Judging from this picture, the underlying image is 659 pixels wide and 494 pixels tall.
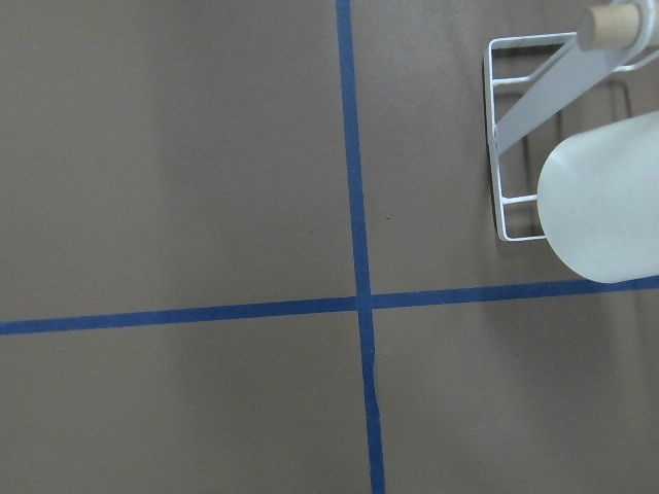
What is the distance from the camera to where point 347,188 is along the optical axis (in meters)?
0.328

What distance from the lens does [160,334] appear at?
0.339 metres

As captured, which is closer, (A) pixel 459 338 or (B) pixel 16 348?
(A) pixel 459 338

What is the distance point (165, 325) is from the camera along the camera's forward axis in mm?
339

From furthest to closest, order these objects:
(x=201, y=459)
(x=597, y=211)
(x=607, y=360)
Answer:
1. (x=201, y=459)
2. (x=607, y=360)
3. (x=597, y=211)

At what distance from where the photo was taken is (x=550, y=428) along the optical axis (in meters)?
0.315

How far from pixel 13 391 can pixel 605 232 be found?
0.396 metres

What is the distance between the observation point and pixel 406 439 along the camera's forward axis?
32.3 cm

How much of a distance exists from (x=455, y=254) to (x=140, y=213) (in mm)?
223

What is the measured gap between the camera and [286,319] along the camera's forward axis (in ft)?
1.087

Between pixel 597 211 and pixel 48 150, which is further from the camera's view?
pixel 48 150

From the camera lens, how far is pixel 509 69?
0.318m

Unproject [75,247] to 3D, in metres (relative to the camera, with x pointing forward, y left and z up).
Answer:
(0.345, 0.185, -0.001)

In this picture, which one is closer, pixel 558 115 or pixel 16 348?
pixel 558 115

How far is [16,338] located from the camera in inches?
13.74

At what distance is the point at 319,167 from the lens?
33.0 centimetres

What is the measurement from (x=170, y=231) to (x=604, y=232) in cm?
26.9

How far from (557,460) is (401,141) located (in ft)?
0.778

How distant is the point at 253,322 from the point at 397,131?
166 mm

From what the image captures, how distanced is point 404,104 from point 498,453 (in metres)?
0.244

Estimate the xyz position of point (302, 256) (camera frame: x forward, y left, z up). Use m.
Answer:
(0.331, 0.020, -0.008)

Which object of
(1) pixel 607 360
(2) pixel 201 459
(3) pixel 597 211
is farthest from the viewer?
(2) pixel 201 459

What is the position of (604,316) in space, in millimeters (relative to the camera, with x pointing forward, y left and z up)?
(312, -180, -47)
